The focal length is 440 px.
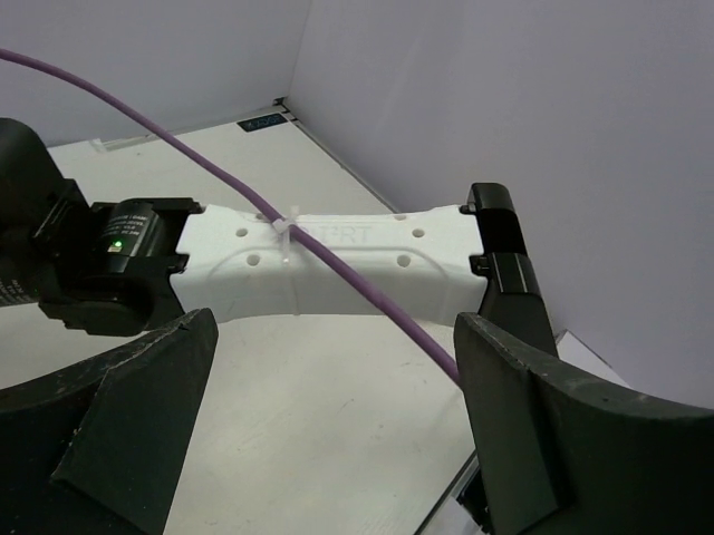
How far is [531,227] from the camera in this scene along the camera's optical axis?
72.1 cm

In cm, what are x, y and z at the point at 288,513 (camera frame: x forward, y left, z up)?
(45.7, 6.3, -25.4)

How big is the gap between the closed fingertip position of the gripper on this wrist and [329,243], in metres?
0.11

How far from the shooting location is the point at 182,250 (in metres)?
0.25

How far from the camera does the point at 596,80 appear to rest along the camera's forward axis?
573mm

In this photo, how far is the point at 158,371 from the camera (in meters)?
0.11

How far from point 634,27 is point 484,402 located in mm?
611

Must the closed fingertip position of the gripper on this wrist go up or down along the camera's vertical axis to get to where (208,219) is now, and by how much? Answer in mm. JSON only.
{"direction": "up", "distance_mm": 49}

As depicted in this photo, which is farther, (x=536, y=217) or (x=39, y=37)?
(x=536, y=217)

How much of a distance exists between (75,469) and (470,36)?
73.6 cm

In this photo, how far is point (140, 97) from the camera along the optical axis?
0.72 metres

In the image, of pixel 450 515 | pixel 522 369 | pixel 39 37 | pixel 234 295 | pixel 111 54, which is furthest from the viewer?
pixel 111 54

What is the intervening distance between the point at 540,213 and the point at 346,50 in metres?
0.46

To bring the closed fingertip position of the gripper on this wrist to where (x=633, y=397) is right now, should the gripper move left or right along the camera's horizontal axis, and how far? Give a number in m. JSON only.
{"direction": "right", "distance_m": 0.055}

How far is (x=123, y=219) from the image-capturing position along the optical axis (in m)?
0.27

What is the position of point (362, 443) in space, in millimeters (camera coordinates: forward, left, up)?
(530, -16, -208)

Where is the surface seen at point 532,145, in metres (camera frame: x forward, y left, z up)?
(0.663, -0.280, 0.192)

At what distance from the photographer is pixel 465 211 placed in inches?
10.46

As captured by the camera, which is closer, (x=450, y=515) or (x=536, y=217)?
(x=450, y=515)

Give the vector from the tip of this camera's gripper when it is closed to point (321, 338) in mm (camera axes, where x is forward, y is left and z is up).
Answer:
(454, 31, -75)

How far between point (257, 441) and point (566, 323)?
0.56 meters

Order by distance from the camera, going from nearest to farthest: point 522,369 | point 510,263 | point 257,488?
point 522,369 < point 510,263 < point 257,488

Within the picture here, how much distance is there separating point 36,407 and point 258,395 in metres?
0.48

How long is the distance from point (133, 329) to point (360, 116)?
27.65 inches

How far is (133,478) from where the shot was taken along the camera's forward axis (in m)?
0.10

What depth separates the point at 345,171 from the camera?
0.86 metres

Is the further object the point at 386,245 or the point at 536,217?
the point at 536,217
